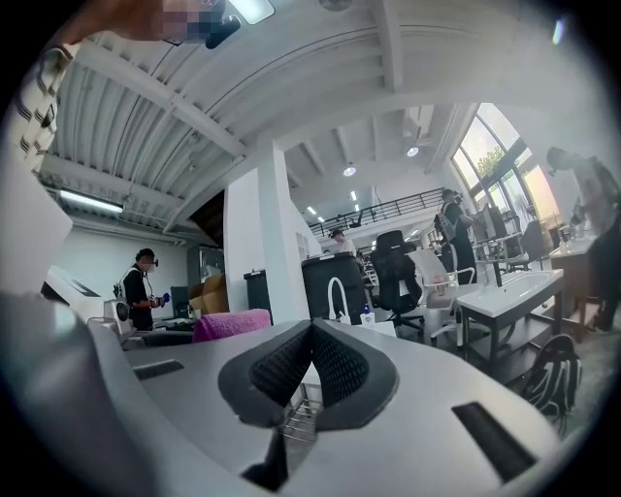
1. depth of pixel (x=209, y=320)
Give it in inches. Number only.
4
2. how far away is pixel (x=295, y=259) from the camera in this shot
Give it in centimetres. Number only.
121
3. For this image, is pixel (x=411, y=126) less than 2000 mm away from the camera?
No
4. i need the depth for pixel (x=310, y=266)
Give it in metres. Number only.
1.31
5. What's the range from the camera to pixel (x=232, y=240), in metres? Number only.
1.74
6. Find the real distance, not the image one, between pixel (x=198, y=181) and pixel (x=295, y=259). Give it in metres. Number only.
2.09
